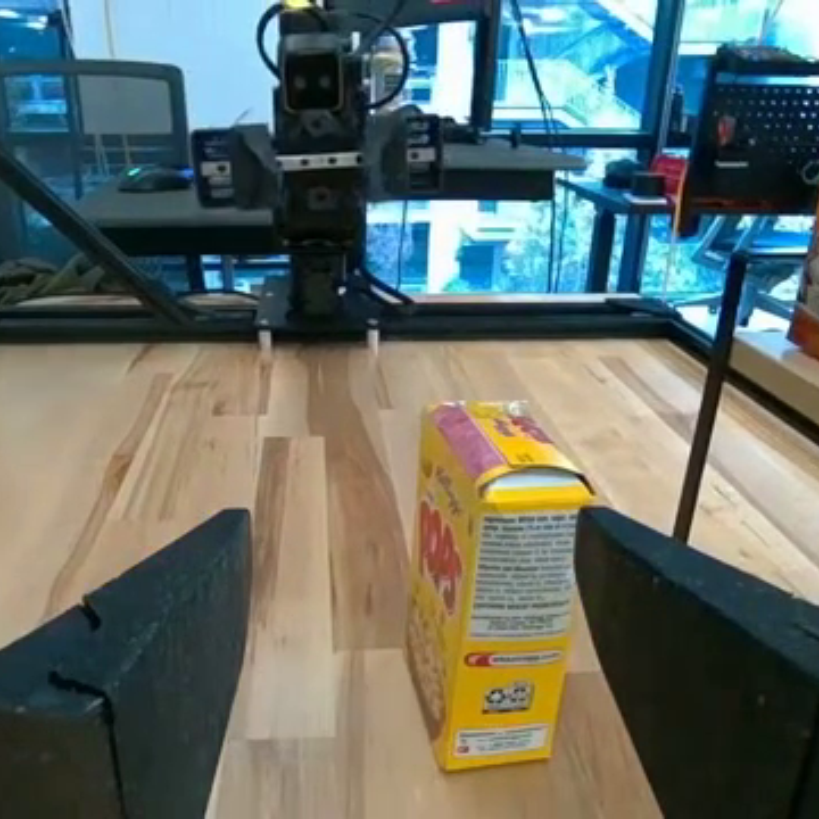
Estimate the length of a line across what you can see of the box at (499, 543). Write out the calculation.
True size ≈ 13.7 cm
Edge pixels: (482, 766), (511, 403)
Apparent size = √((511 − 482)² + (766 − 403)²) = 364 px
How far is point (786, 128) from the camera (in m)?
2.17
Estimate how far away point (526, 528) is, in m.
0.23
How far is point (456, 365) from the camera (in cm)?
69.7
